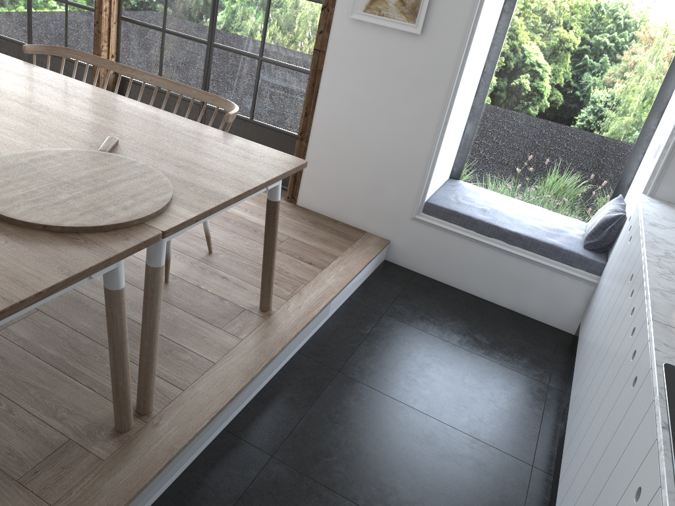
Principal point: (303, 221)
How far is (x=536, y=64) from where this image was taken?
352 cm

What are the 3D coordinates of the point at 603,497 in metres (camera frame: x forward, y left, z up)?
(1.51, -0.78, -0.72)

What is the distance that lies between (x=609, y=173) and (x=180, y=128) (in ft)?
8.47

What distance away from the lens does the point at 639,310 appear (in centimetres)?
194

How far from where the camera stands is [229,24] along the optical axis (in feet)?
12.8

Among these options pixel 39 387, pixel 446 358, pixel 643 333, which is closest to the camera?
pixel 643 333

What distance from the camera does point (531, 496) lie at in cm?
220

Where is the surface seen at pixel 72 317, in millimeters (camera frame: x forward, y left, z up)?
(2437, 966, -402)

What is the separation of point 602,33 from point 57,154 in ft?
9.80

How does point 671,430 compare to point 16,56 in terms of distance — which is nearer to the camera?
point 671,430

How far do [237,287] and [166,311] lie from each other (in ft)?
1.34

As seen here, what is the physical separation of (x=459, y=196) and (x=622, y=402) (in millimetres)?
2075

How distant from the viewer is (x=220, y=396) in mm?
2181

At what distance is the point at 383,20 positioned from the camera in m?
3.25

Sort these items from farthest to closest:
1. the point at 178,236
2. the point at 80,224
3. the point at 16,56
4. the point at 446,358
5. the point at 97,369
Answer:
the point at 16,56 > the point at 178,236 > the point at 446,358 > the point at 97,369 > the point at 80,224

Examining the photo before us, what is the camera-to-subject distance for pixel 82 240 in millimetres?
1564

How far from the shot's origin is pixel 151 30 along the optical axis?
13.8 ft

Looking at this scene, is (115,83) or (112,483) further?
(115,83)

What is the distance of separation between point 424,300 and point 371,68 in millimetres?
1379

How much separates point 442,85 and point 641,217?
1.21 metres

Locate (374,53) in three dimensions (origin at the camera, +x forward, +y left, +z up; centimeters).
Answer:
(335, -40, 97)

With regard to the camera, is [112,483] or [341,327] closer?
[112,483]

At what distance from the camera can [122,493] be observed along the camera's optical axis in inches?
68.8
